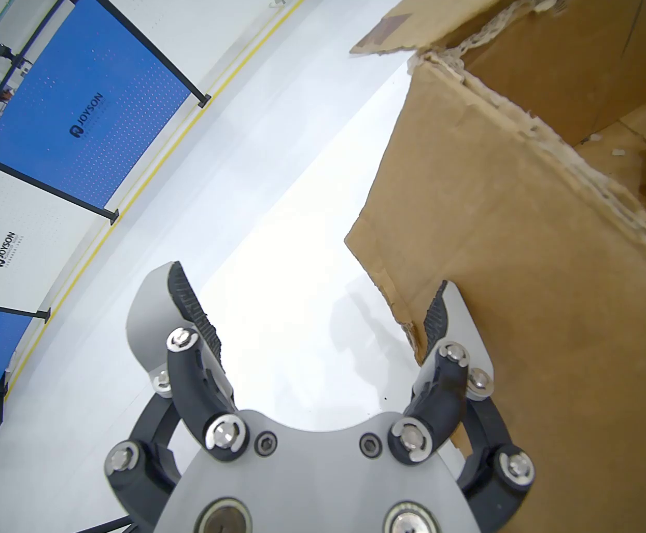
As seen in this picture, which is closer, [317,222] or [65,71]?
[317,222]

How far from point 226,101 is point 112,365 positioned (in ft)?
7.118

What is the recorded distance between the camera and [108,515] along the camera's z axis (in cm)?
119.5

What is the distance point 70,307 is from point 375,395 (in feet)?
10.147

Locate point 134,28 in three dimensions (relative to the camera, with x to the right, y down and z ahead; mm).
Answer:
(-1408, -1782, 1658)

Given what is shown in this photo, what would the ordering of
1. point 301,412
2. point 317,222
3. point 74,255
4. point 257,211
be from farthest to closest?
point 74,255
point 257,211
point 317,222
point 301,412

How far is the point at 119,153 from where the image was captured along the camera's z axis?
203.7 centimetres

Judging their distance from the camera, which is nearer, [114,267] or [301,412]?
[301,412]

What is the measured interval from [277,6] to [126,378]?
3224 millimetres

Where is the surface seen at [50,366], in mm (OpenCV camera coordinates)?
(-2464, 904, 1968)

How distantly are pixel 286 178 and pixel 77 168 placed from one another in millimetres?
1974

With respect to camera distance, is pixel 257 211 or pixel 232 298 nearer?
pixel 232 298

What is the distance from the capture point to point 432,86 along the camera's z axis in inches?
4.25

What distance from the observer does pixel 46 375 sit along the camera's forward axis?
6.441 ft

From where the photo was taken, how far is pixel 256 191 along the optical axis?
1464 millimetres

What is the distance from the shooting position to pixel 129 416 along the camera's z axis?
4.436 ft

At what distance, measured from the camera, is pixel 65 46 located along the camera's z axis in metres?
1.481

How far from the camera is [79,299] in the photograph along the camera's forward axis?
2076mm

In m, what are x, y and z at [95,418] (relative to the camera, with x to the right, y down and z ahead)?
(-1.515, 1.009, 1.477)

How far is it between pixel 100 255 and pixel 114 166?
81.2 cm

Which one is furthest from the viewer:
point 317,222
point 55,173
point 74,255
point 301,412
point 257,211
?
point 74,255

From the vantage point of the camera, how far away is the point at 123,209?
2213 millimetres

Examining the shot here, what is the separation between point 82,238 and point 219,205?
1820mm
